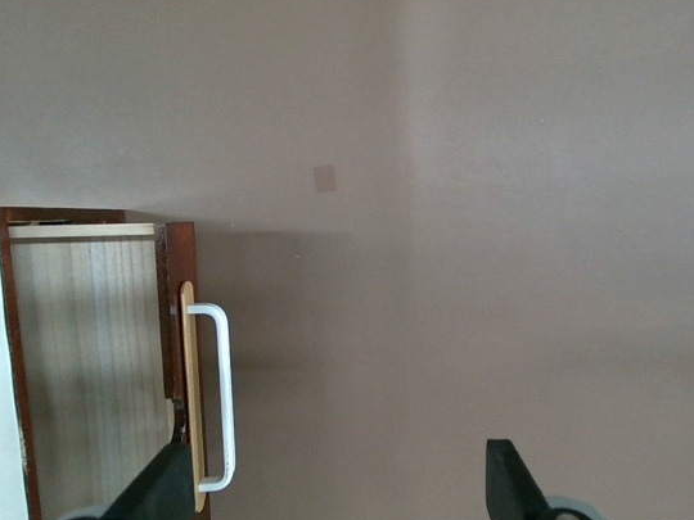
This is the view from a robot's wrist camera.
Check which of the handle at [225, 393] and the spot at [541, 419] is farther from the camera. spot at [541, 419]
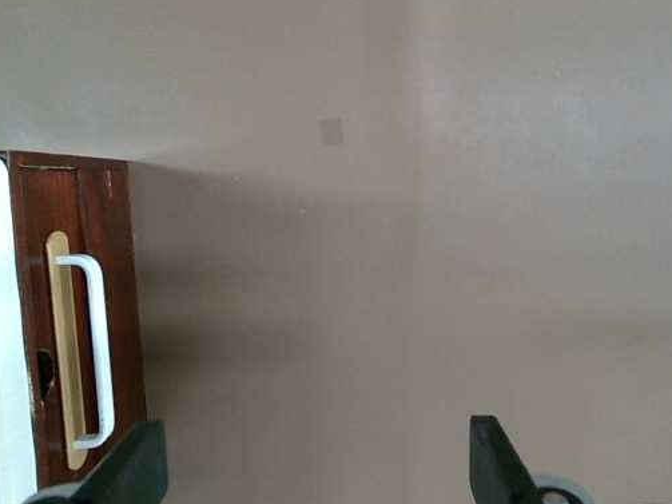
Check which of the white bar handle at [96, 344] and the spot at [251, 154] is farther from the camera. spot at [251, 154]
